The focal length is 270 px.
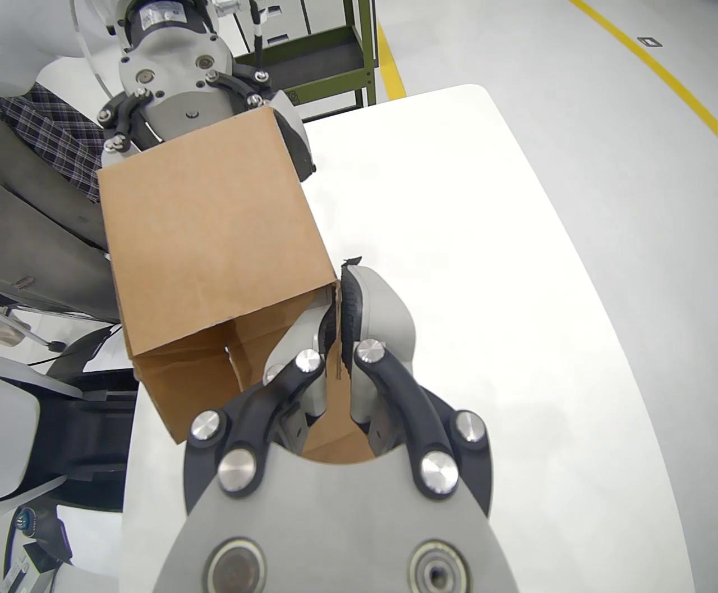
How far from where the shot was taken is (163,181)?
0.106 metres

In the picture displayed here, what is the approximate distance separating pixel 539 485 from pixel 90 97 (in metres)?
3.256

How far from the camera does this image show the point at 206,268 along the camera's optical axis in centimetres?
9.9

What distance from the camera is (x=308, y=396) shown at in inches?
3.18

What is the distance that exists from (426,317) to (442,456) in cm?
27.5

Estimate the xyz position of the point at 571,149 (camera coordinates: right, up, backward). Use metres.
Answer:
(0.967, 0.570, -1.069)

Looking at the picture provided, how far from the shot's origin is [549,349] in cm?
27.9

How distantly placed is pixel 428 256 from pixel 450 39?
6.188 feet

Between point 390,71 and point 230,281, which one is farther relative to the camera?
point 390,71

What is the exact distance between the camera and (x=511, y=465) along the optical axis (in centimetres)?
24.6

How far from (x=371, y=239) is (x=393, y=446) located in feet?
1.069

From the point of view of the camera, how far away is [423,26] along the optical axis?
62.34 inches

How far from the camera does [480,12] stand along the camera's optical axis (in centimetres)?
156.6

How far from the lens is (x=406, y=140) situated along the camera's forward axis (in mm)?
431

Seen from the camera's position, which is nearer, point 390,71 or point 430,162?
point 430,162

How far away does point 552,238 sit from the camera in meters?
0.323

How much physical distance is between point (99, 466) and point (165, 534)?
49.8 centimetres

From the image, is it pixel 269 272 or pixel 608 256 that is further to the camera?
pixel 608 256

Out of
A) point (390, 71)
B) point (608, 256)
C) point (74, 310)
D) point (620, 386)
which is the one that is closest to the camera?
point (620, 386)

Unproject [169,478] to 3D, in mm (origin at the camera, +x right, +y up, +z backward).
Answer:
(-220, -242, -307)

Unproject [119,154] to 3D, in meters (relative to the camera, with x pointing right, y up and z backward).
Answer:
(-0.145, 0.081, -0.161)

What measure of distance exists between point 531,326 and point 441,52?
1819 millimetres

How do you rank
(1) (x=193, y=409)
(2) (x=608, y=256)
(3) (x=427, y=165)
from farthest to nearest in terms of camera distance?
(2) (x=608, y=256) → (3) (x=427, y=165) → (1) (x=193, y=409)
